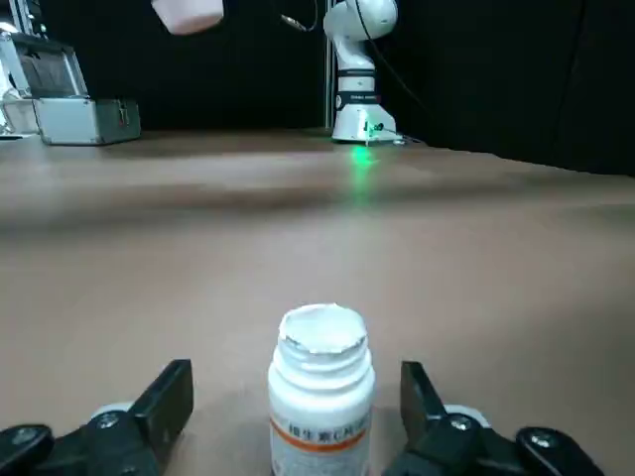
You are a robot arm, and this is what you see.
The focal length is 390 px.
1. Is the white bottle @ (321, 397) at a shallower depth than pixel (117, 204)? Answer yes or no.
yes
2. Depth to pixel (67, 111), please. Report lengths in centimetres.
The depth is 101.6 cm.
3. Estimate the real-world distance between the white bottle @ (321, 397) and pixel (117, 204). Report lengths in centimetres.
Approximately 43.7 cm.
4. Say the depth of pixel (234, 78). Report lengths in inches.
63.5 in.
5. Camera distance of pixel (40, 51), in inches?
Close to 42.5 in.
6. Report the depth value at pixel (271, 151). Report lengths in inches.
38.0 in from the camera.
